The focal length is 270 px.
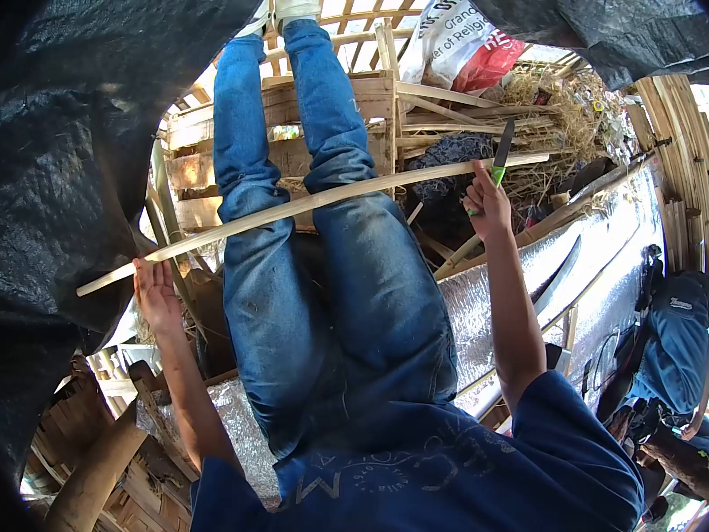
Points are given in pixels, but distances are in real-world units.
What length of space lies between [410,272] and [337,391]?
0.190 metres

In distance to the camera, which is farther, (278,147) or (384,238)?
(278,147)

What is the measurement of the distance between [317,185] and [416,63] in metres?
0.568

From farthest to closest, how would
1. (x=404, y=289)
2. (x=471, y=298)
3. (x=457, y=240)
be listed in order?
(x=457, y=240) → (x=471, y=298) → (x=404, y=289)

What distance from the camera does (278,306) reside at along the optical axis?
1.145 feet

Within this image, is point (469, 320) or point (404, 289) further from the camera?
point (469, 320)

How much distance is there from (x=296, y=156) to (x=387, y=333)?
411mm

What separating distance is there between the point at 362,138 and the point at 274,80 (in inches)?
13.05

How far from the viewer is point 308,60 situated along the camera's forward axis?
408mm

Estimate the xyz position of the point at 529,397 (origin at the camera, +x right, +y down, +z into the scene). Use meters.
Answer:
(0.204, 0.158, 0.246)

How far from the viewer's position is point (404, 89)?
714 millimetres

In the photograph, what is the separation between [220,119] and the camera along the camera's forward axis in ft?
1.241

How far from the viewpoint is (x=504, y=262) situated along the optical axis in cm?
36.1

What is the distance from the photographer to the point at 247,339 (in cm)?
33.7

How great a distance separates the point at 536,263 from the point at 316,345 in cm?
47.7

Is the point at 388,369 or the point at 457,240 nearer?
the point at 388,369

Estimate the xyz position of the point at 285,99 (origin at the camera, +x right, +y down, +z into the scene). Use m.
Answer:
(-0.152, -0.354, 0.492)

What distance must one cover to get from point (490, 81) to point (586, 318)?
0.815 meters

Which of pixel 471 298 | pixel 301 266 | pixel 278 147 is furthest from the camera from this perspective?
pixel 278 147

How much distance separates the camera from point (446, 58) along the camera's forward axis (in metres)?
0.596

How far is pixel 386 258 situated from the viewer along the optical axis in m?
0.367

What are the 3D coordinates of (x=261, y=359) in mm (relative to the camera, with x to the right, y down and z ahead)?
(-125, 124, 332)

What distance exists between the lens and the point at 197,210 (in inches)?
24.37
